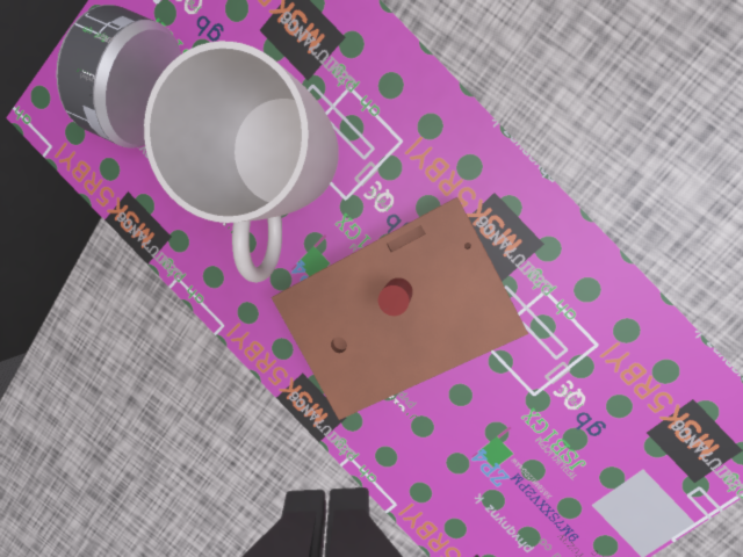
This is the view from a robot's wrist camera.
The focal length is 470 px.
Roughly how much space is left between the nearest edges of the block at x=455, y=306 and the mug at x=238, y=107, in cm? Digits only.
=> 1.7
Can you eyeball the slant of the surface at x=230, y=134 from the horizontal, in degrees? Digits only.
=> 81
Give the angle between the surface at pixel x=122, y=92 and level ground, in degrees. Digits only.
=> 90
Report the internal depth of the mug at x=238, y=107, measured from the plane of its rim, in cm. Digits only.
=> 9.5
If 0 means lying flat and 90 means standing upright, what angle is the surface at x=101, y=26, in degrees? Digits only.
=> 35
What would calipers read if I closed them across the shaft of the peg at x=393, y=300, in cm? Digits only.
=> 2.0
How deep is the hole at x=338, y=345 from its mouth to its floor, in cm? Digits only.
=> 0.8
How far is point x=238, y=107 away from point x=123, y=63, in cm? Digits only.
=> 7.5
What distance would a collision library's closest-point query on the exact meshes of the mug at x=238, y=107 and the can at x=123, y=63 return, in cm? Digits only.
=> 4.0
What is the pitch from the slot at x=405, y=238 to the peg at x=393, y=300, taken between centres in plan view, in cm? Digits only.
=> 3.7
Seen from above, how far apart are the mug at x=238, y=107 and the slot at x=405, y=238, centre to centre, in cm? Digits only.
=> 11.3
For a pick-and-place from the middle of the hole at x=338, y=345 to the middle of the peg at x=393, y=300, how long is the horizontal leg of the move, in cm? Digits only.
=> 5.9
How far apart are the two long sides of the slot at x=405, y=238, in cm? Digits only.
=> 0.7
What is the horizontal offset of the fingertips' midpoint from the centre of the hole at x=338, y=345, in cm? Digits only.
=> 5.7
